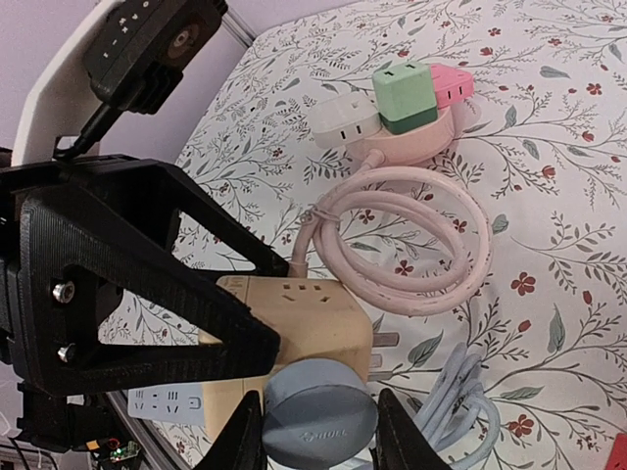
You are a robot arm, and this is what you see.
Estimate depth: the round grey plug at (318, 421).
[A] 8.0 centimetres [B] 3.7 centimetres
A
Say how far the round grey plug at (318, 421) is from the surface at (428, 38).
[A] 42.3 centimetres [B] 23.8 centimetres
A
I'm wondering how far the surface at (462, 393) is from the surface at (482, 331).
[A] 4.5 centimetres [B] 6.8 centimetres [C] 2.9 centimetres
A
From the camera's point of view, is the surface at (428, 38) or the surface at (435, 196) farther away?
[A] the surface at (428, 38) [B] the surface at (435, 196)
A
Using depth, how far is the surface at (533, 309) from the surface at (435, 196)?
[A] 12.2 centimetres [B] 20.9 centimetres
A
